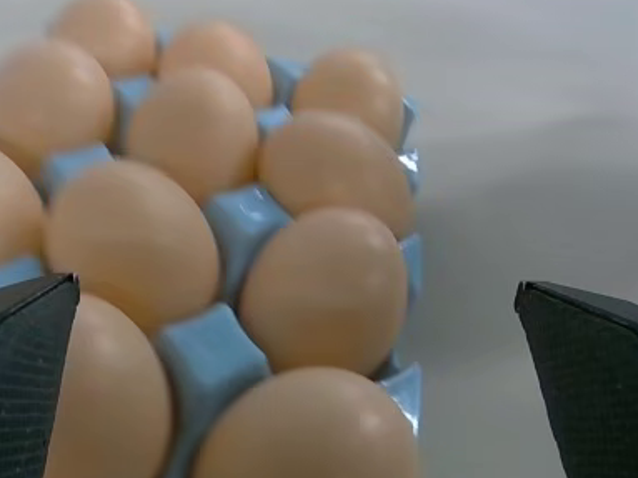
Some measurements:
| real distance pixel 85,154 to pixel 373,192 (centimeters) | 8.2 |
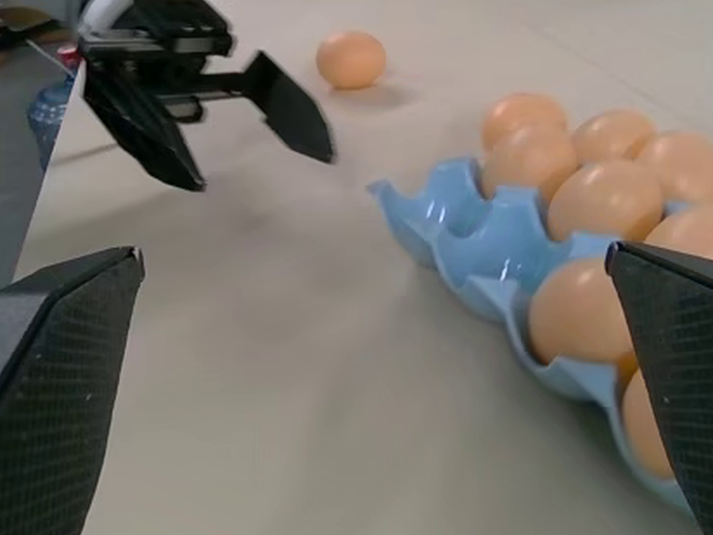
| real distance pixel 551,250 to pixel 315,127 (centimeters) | 12.6 |
